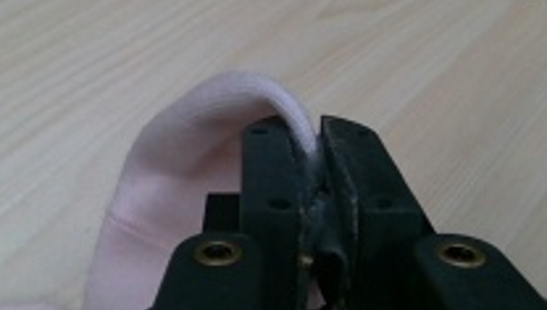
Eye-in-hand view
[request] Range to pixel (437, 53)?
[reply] approx. 32.7 centimeters
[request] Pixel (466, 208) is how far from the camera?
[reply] approx. 27.8 centimeters
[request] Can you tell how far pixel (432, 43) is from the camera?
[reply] approx. 33.1 centimeters
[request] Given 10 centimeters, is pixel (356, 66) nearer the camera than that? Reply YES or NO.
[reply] NO
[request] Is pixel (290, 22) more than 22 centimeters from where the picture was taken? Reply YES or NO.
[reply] YES
